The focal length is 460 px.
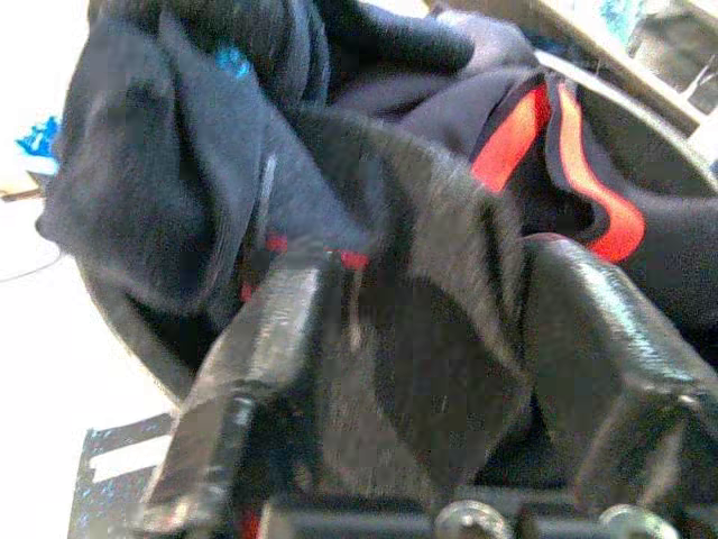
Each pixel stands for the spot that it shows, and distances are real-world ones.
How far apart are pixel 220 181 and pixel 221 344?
0.044 m

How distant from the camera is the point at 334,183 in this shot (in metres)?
0.126

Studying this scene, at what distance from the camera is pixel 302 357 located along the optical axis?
0.060 meters

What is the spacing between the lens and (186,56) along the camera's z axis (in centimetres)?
10.4

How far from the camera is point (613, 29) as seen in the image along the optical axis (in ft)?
1.278

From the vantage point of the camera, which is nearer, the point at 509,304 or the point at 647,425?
the point at 647,425

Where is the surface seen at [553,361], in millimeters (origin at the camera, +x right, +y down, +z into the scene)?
(33, 17, 78)

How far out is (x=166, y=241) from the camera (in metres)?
0.093

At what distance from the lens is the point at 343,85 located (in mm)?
165

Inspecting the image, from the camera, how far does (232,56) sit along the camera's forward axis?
115mm

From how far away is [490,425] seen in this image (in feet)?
0.317

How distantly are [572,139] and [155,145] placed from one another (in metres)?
0.150

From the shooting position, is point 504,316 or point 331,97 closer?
point 504,316

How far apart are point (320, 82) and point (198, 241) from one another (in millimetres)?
76

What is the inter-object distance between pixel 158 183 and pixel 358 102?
8.9 centimetres

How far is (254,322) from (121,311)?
0.077 m

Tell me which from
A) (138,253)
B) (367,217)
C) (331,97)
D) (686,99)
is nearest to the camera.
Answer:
(138,253)

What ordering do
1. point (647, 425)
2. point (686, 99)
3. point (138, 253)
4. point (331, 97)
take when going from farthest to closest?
point (686, 99) > point (331, 97) > point (138, 253) > point (647, 425)

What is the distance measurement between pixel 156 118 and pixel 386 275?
0.203 ft

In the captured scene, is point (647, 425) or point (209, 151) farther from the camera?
point (209, 151)

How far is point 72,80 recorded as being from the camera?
0.324ft

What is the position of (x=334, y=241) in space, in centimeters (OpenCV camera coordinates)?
(-0.6, -0.6, 11.5)

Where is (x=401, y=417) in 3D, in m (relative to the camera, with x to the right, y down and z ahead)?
(0.010, 0.035, 0.104)
